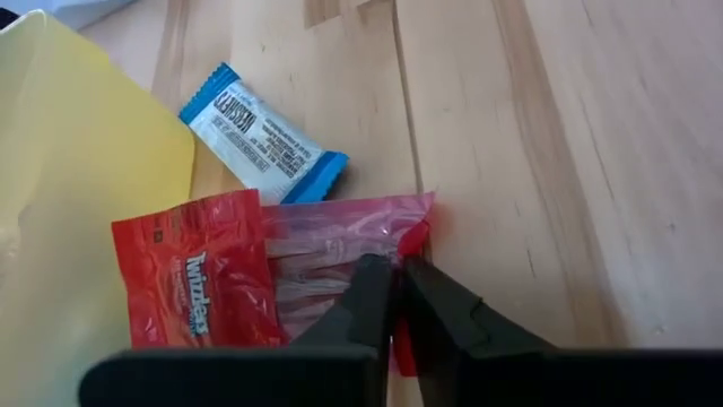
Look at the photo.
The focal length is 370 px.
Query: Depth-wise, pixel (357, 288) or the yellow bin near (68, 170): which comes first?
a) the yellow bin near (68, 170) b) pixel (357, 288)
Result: b) pixel (357, 288)
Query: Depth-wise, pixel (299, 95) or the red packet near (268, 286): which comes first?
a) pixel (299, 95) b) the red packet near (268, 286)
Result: b) the red packet near (268, 286)
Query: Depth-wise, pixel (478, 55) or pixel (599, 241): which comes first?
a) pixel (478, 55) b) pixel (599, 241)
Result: b) pixel (599, 241)
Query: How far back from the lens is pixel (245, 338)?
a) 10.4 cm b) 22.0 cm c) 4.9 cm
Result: a) 10.4 cm
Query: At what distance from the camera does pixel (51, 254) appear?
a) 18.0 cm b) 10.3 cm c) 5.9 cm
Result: b) 10.3 cm
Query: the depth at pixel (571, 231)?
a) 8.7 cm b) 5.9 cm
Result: a) 8.7 cm
